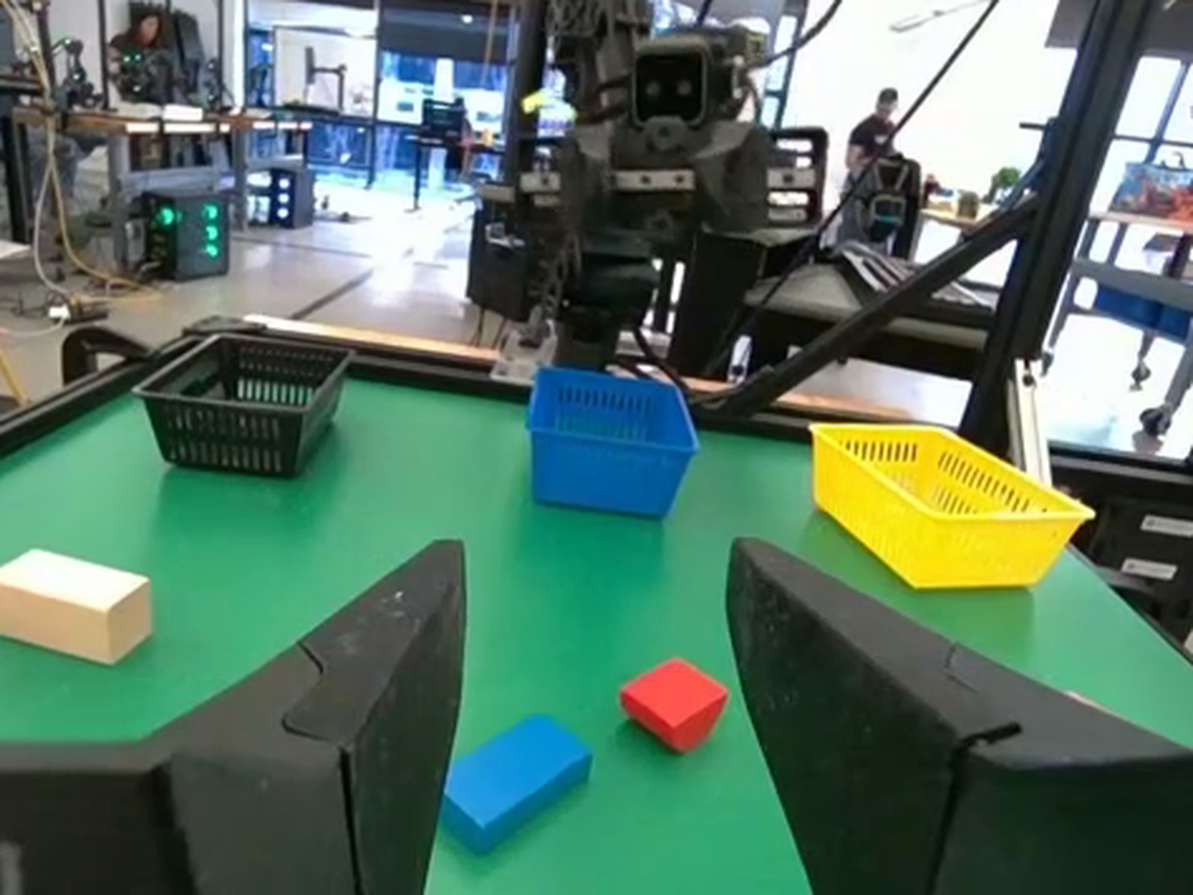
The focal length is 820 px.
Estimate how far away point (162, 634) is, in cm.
37.8
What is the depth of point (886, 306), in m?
0.695
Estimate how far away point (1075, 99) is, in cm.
59.3
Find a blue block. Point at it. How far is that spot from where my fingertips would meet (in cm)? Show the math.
Where the fingertips would meet: at (597, 591), depth ≈ 11.0 cm
Blue block: at (515, 770), depth ≈ 30.6 cm
Forward = object depth − fingertip depth = 30.6 − 11.0 = 19.6 cm
Right of the fingertips ≈ -1.2 cm
Down from the fingertips ≈ 10.2 cm
Distance = √(forward² + right² + down²) = √(19.6² + (-1.2)² + 10.2²) = 22.1 cm
